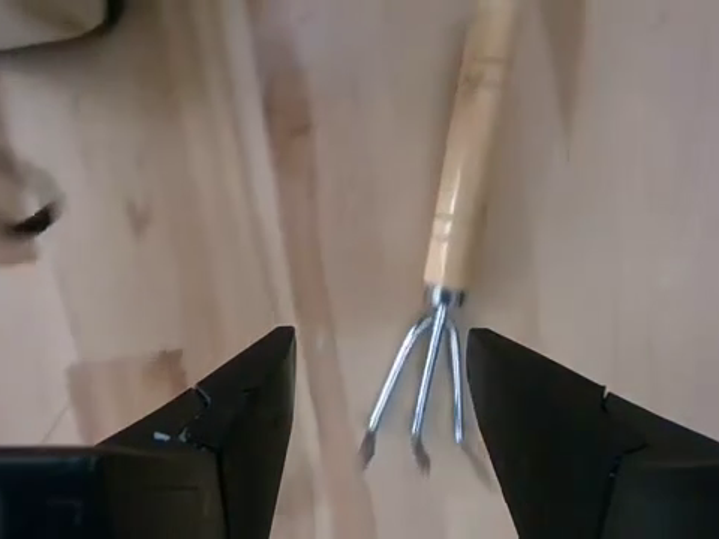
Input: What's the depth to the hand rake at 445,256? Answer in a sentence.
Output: The distance between the lens and the hand rake at 445,256 is 17.2 centimetres.
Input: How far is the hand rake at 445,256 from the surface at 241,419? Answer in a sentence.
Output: The straight-line distance between the hand rake at 445,256 and the surface at 241,419 is 11.8 centimetres.
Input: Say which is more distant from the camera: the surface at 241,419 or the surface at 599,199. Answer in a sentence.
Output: Of the surface at 241,419 and the surface at 599,199, the one farther from the camera is the surface at 599,199.
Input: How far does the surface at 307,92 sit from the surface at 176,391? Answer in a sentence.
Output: The surface at 176,391 and the surface at 307,92 are 12.0 centimetres apart.
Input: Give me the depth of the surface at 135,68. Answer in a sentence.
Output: The camera sees the surface at 135,68 at a depth of 16.6 centimetres.
